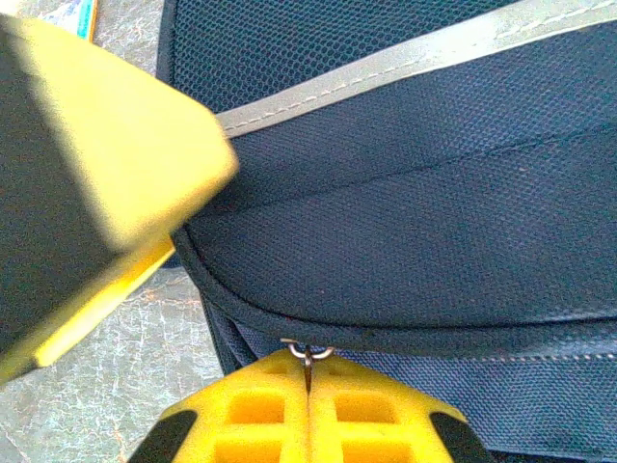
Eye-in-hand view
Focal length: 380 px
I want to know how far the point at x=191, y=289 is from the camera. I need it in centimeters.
24.3cm
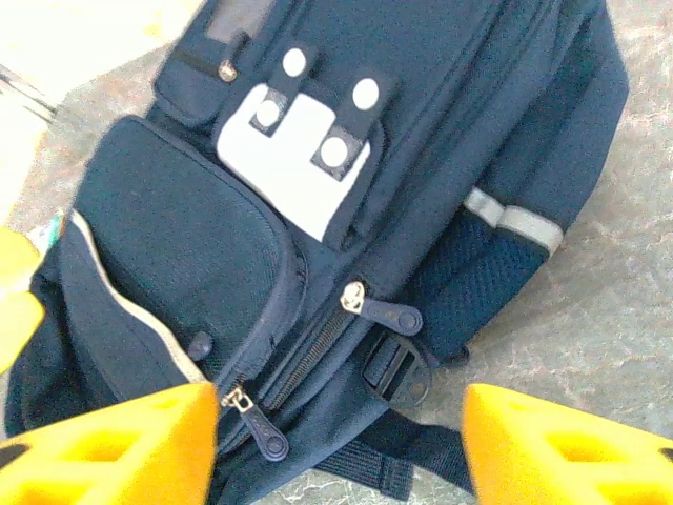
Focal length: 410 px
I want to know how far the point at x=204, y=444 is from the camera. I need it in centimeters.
8.6cm
